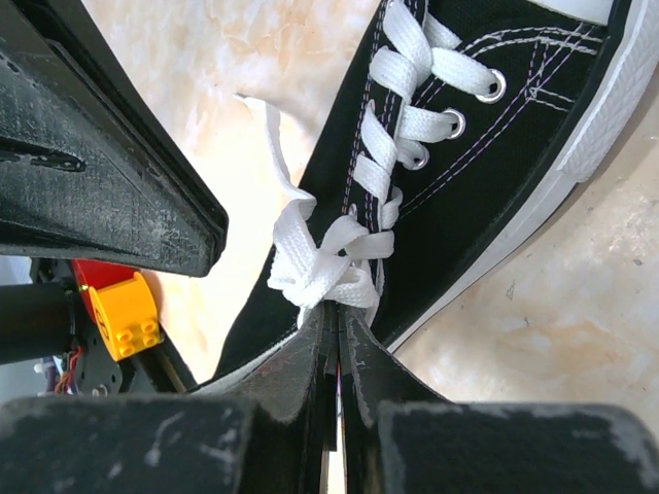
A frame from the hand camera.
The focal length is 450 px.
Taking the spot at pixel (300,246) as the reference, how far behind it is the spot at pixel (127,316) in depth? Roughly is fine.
Approx. 0.18 metres
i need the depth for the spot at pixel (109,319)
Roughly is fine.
Approx. 0.30 metres
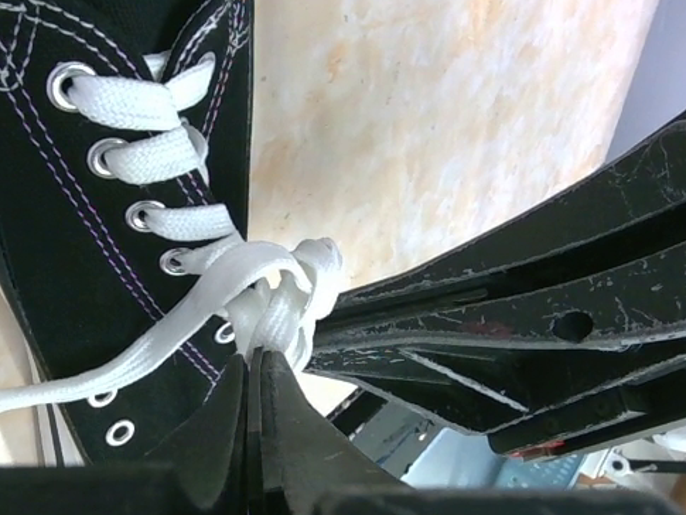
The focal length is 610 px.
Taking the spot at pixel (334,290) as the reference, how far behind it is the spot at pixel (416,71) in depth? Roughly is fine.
Approx. 0.13 metres
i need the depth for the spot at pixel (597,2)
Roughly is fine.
Approx. 0.48 metres
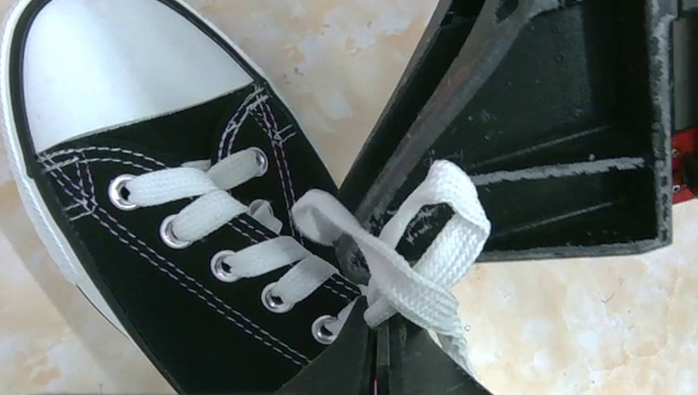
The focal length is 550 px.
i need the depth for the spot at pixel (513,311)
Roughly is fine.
Approx. 0.24 metres
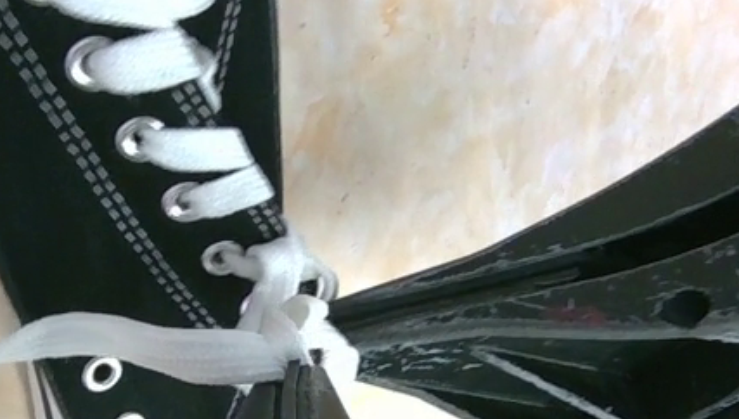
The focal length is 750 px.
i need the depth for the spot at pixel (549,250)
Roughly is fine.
Approx. 0.17 metres
